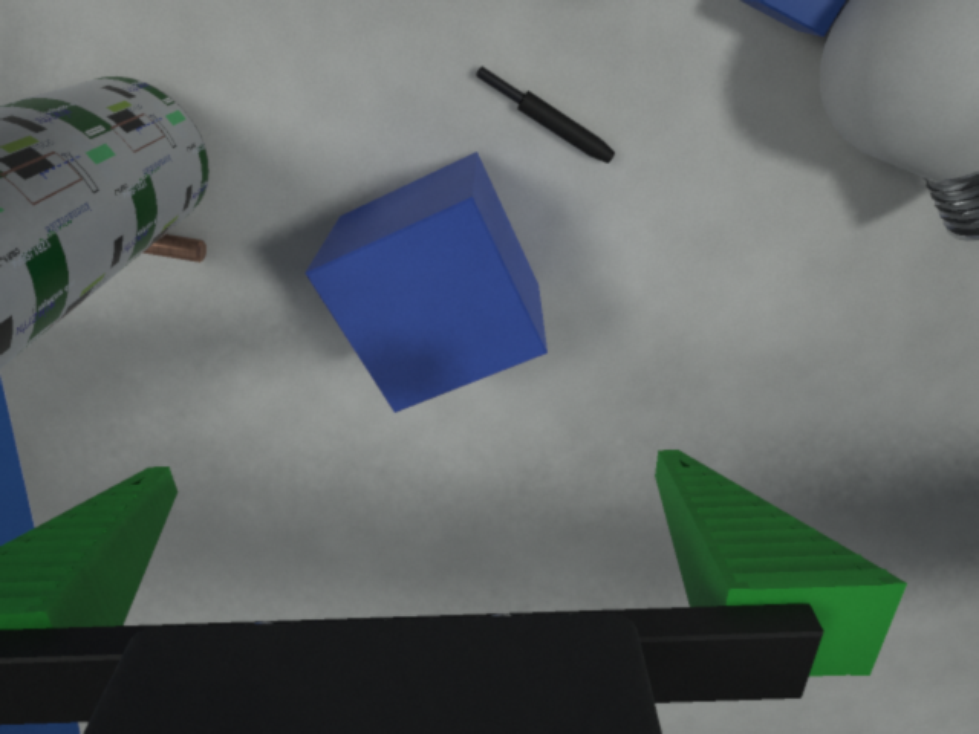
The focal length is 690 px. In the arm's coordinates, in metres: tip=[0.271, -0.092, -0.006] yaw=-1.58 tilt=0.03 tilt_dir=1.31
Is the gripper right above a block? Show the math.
Block: at (432, 285)
Spot straight below the gripper: (442, 303)
Error right in the image ≈ -0.003 m
Error up in the image ≈ 0.007 m
Image right, in the arm's axes = (cos(yaw), sin(yaw)) = (cos(-1.58), sin(-1.58)) = (-0.009, -1.000)
Image up, in the arm's axes = (-sin(yaw), cos(yaw)) = (1.000, -0.009)
Move = error right × image right + error up × image up = -0.003 × (-0.009, -1.000) + 0.007 × (1.000, -0.009) = (0.007, 0.003) m
New position = tip + move = (0.271, -0.092) + (0.007, 0.003) = (0.278, -0.089) m
Length of the move = √(0.007² + 0.003²) = 0.008 m
Lined up (within 0.02 m)? 0.008 < 0.02, so yes
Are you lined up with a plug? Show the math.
Plug: at (551, 118)
Spot straight below the gripper: (442, 303)
Error right in the image ≈ 0.037 m
Error up in the image ≈ 0.046 m
Image right, in the arm's axes = (cos(yaw), sin(yaw)) = (cos(-1.58), sin(-1.58)) = (-0.009, -1.000)
Image up, in the arm's axes = (-sin(yaw), cos(yaw)) = (1.000, -0.009)
Move = error right × image right + error up × image up = 0.037 × (-0.009, -1.000) + 0.046 × (1.000, -0.009) = (0.046, -0.037) m
New position = tip + move = (0.271, -0.092) + (0.046, -0.037) = (0.317, -0.129) m
Length of the move = √(0.046² + (-0.037)²) = 0.059 m
Lined up (within 0.02 m)? 0.059 ≥ 0.02, so no
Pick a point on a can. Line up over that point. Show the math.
Can: at (86, 194)
Spot straight below the gripper: (442, 303)
Error right in the image ≈ -0.087 m
Error up in the image ≈ 0.044 m
Image right, in the arm's axes = (cos(yaw), sin(yaw)) = (cos(-1.58), sin(-1.58)) = (-0.009, -1.000)
Image up, in the arm's axes = (-sin(yaw), cos(yaw)) = (1.000, -0.009)
Move = error right × image right + error up × image up = -0.087 × (-0.009, -1.000) + 0.044 × (1.000, -0.009) = (0.045, 0.087) m
New position = tip + move = (0.271, -0.092) + (0.045, 0.087) = (0.316, -0.005) m
Length of the move = √(0.045² + 0.087²) = 0.098 m
Already lined up (within 0.02 m)? 0.098 ≥ 0.02, so no
